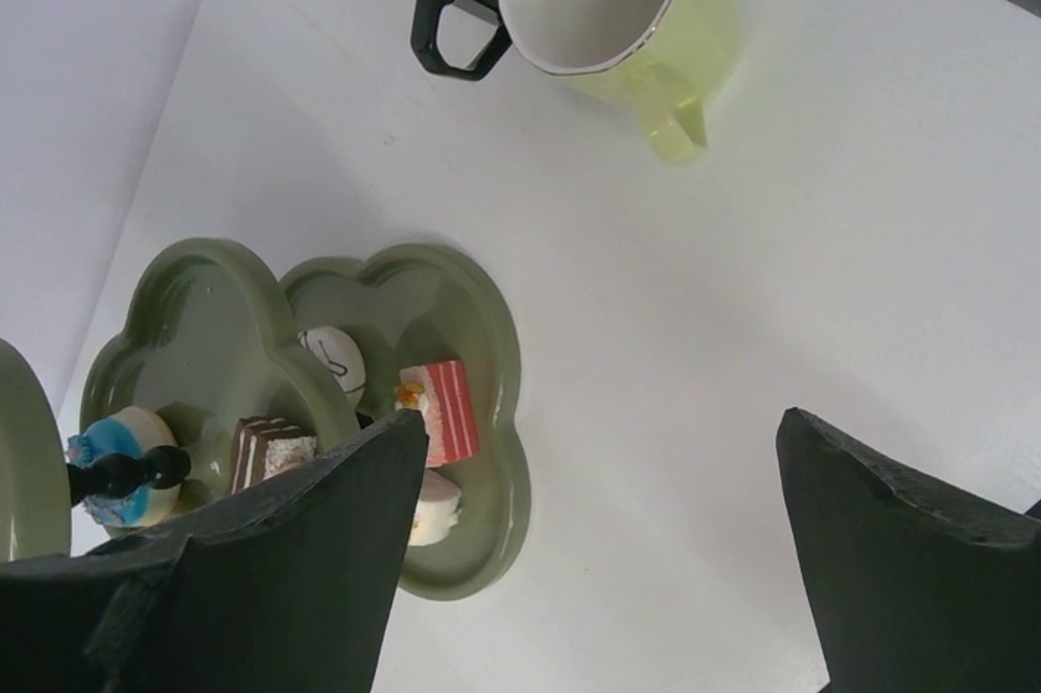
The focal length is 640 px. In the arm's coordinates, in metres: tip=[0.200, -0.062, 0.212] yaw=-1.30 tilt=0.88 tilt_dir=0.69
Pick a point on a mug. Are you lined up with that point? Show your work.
Mug: at (640, 49)
Going straight down, the gripper lands at: (782, 340)
Error right in the image ≈ -0.036 m
Error up in the image ≈ 0.121 m
Image right, in the arm's axes = (cos(yaw), sin(yaw)) = (cos(-1.30), sin(-1.30)) = (0.267, -0.964)
Image up, in the arm's axes = (-sin(yaw), cos(yaw)) = (0.964, 0.267)
Move = error right × image right + error up × image up = -0.036 × (0.267, -0.964) + 0.121 × (0.964, 0.267) = (0.107, 0.067) m
Goal = tip + move = (0.200, -0.062) + (0.107, 0.067) = (0.307, 0.005) m
Distance to move = √(0.107² + 0.067²) = 0.126 m
Lined up (within 0.02 m)? 0.126 ≥ 0.02, so no
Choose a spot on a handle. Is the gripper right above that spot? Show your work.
Handle: at (665, 103)
Going straight down, the gripper lands at: (782, 340)
Error right in the image ≈ -0.030 m
Error up in the image ≈ 0.103 m
Image right, in the arm's axes = (cos(yaw), sin(yaw)) = (cos(-1.30), sin(-1.30)) = (0.267, -0.964)
Image up, in the arm's axes = (-sin(yaw), cos(yaw)) = (0.964, 0.267)
Move = error right × image right + error up × image up = -0.030 × (0.267, -0.964) + 0.103 × (0.964, 0.267) = (0.091, 0.056) m
Goal = tip + move = (0.200, -0.062) + (0.091, 0.056) = (0.291, -0.006) m
Distance to move = √(0.091² + 0.056²) = 0.107 m
Lined up (within 0.02 m)? 0.107 ≥ 0.02, so no
